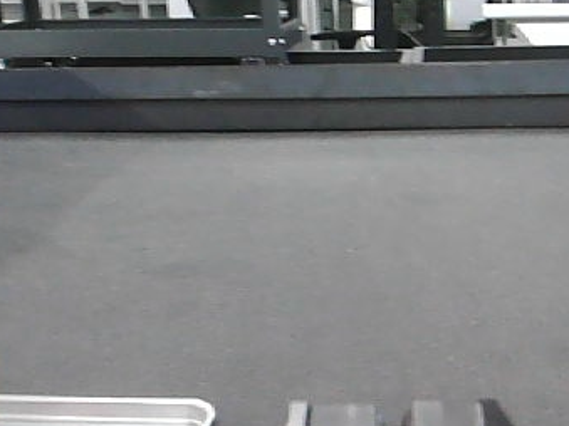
Input: Depth to point (x=282, y=34), please. (Unit: cm) Leave out the unit.
Output: 171.4
Input: Between point (x=289, y=146) and point (x=319, y=74), how far is it (cm)? Leave out the unit.
Output: 11.8
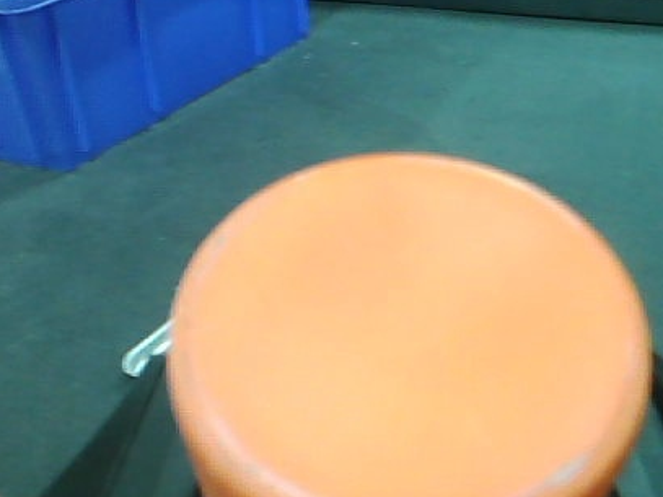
Input: Depth to point (x=30, y=315), please. (Unit: cm) Leave out the unit.
Output: 59.3
Input: Between point (x=549, y=114) and point (x=525, y=79), how far is it (cm)? Leave out the unit.
Output: 10.5
